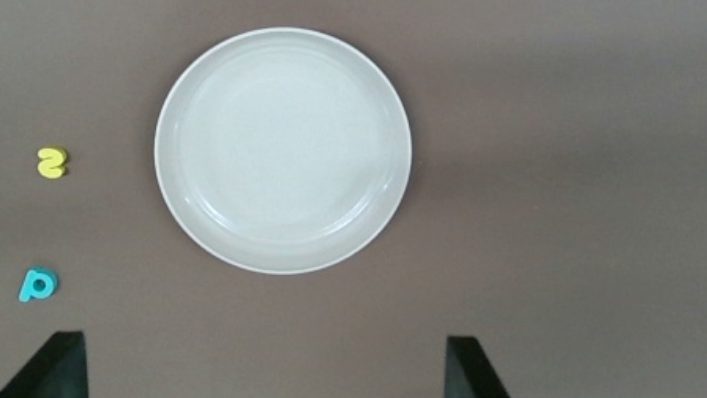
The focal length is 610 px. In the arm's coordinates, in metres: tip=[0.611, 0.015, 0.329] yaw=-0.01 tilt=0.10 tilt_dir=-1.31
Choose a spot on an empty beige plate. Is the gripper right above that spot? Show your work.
Empty beige plate: pixel (284, 149)
Where the gripper would land: (281, 113)
Gap right in the picture ≈ 0.001 m
Gap up in the picture ≈ -0.029 m
Picture right, in the arm's axes = (cos(yaw), sin(yaw)) = (cos(-0.01), sin(-0.01)) = (1.000, -0.010)
Picture up, in the arm's axes = (-sin(yaw), cos(yaw)) = (0.010, 1.000)
Move = gap right × picture right + gap up × picture up = 0.001 × (1.000, -0.010) + (-0.029) × (0.010, 1.000) = (0.001, -0.029) m
New position = tip + move = (0.611, 0.015) + (0.001, -0.029) = (0.612, -0.014) m
Length of the move = √(0.001² + (-0.029)²) = 0.029 m
Lined up (within 0.02 m)? 0.029 ≥ 0.02, so no
